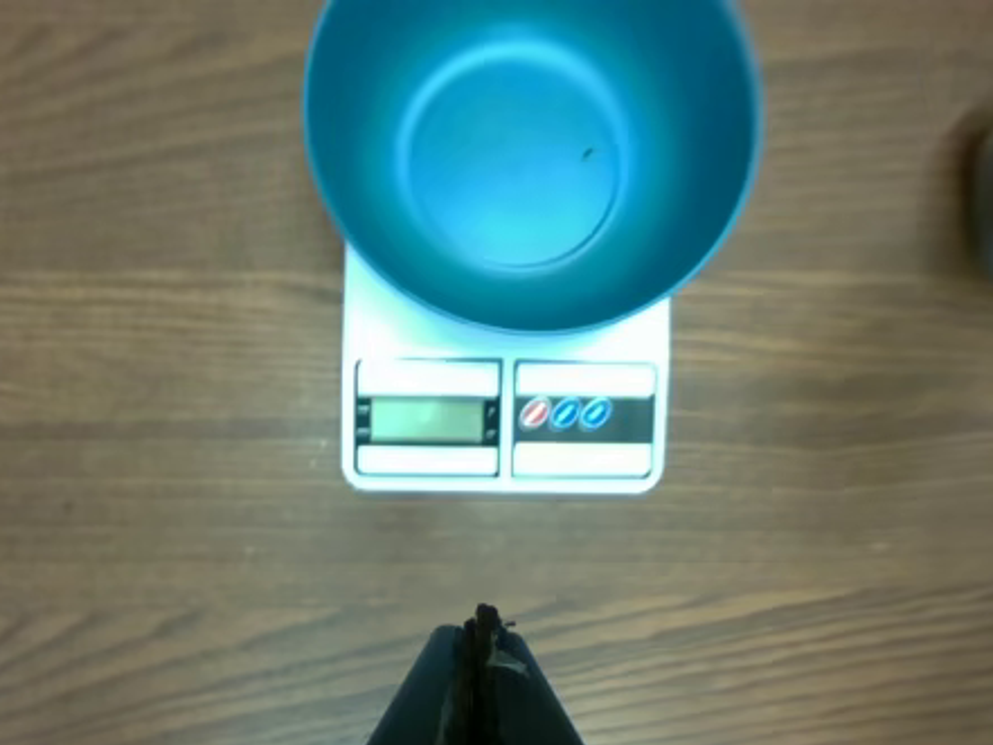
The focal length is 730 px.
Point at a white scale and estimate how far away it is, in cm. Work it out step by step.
Pixel: (487, 413)
Endpoints: (342, 370), (666, 379)
Size in the image = sqrt((666 - 342)**2 + (379 - 370)**2) = 324 px
True size ~ 15.3 cm
Depth = focal length * true size / size in the image = 730 * 15.3 / 324 = 34.5 cm
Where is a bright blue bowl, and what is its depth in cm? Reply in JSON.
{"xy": [537, 127], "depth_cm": 33.2}
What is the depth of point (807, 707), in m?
0.371
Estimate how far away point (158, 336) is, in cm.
35.2
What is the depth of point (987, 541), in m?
0.379
